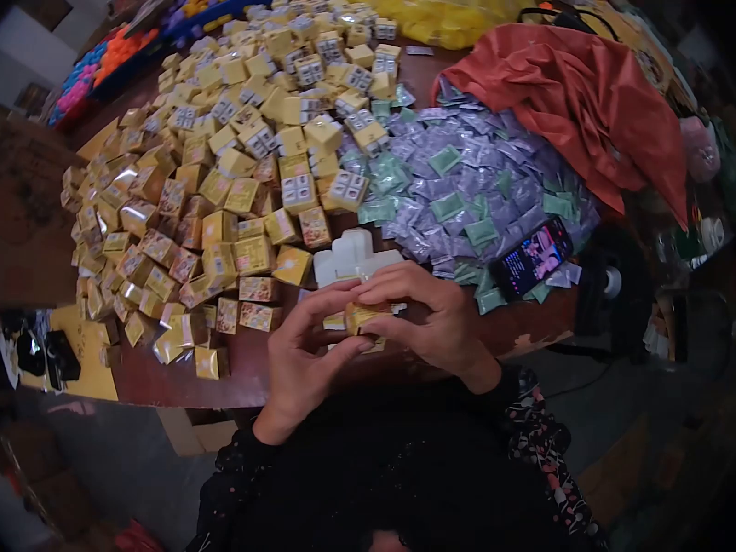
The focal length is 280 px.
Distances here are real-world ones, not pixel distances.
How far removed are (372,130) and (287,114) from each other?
13.0 centimetres

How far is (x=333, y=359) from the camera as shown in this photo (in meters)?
0.25

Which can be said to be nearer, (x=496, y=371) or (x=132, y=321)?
(x=496, y=371)

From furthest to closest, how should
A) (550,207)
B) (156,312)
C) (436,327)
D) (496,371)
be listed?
(550,207) > (156,312) > (496,371) > (436,327)

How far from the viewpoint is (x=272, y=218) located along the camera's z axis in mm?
378

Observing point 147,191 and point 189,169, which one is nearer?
point 147,191

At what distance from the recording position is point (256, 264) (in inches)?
13.92

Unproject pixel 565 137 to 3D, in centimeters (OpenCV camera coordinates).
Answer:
(31.9, -21.9, 32.8)

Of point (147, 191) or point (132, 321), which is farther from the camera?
point (132, 321)

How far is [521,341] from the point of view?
0.41 metres

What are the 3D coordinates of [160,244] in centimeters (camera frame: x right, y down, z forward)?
(-27.5, -4.3, 30.1)

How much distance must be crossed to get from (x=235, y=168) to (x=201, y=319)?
228mm

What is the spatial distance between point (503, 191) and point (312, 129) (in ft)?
0.99

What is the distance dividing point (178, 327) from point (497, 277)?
0.47m

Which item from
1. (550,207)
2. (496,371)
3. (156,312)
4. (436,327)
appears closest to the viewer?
(436,327)

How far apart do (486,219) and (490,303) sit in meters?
0.13

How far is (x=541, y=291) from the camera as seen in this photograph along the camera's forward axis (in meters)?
0.41

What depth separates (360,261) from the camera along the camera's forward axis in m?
0.39

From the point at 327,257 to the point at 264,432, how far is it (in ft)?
0.82

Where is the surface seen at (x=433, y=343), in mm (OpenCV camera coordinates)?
(60, 61, 249)

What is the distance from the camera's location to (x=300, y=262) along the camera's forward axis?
387 mm

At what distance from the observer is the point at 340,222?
422 mm

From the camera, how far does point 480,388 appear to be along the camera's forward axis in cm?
28.6
